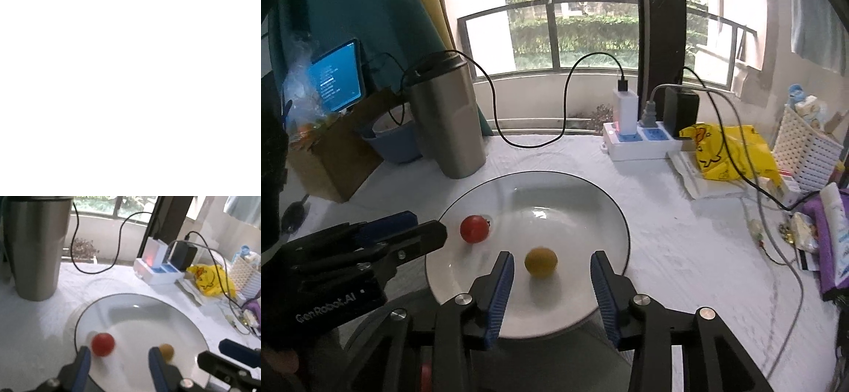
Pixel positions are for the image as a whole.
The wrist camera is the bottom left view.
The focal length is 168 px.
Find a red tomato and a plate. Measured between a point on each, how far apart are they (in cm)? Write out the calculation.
Red tomato: pixel (102, 344), depth: about 17.8 cm
Plate: pixel (147, 314), depth: about 25.9 cm
Offset across the image: about 6.9 cm
Depth offset = 25.9 - 17.8 = 8.1 cm
Distance = sqrt(offset across the image^2 + depth offset^2) = sqrt(6.9^2 + 8.1^2) = 10.6 cm
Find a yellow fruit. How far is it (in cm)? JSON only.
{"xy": [166, 350], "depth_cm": 19.5}
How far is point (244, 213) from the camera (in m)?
1.05
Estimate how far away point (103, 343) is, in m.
0.18
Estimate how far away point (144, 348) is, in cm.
21.7
